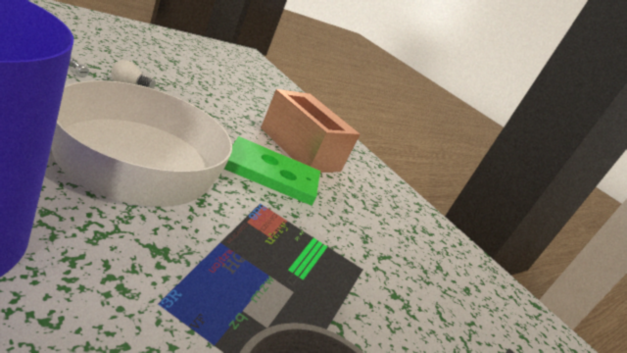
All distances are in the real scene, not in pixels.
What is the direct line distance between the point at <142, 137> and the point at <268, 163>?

11.7 centimeters

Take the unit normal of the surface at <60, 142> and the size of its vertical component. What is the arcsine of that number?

8°

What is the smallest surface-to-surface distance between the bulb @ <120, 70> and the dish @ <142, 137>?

5.6 centimeters

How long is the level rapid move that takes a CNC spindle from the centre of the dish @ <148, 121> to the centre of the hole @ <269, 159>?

12.1 centimeters

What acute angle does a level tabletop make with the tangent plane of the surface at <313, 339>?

89°

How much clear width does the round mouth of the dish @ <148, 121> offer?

12.9 centimeters

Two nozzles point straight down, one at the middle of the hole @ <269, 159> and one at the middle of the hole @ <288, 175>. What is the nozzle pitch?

2.6 centimeters

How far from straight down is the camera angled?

65°

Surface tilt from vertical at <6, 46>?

1°

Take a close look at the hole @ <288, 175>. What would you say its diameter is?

1.7 centimeters

